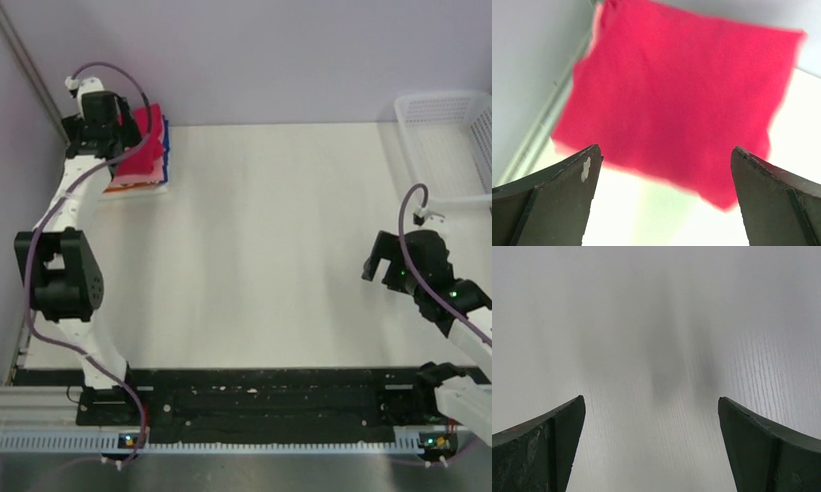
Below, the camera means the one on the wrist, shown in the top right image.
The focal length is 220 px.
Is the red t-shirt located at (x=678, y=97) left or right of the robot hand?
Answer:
Right.
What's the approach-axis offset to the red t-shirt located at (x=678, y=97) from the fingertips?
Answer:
10.6cm.
